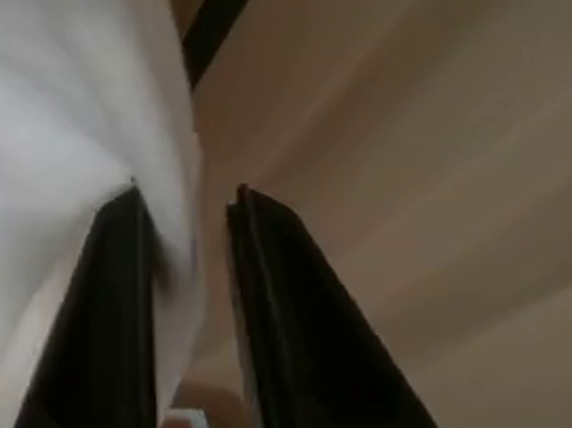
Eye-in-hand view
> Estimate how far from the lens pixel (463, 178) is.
661 mm
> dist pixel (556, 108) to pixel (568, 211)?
101 mm
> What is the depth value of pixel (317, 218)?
784 mm
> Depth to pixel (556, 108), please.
580 mm
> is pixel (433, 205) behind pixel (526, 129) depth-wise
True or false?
True
